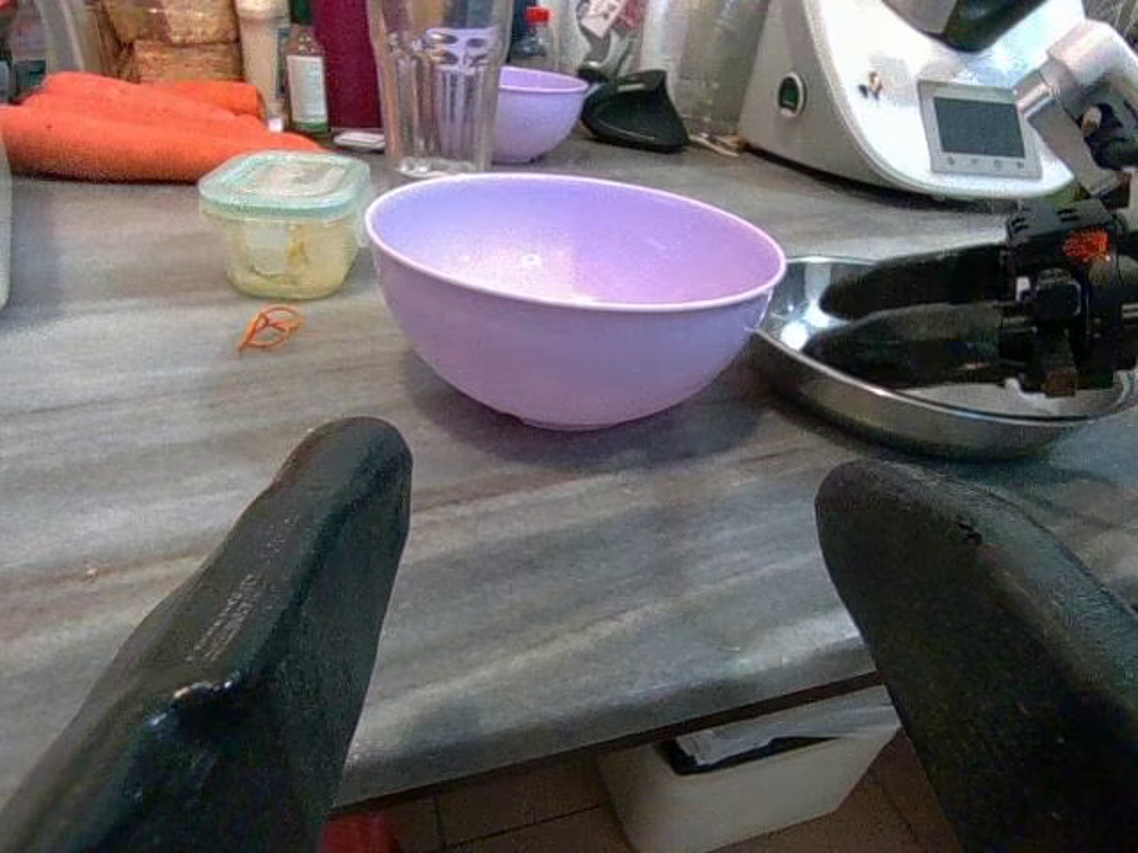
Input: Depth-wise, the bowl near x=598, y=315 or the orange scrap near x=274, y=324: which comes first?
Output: The bowl is closest.
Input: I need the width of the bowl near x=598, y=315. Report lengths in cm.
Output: That'd be about 11.7 centimeters.
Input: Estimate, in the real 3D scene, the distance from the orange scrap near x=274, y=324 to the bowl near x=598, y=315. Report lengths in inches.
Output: Best guess: 6.7 inches.
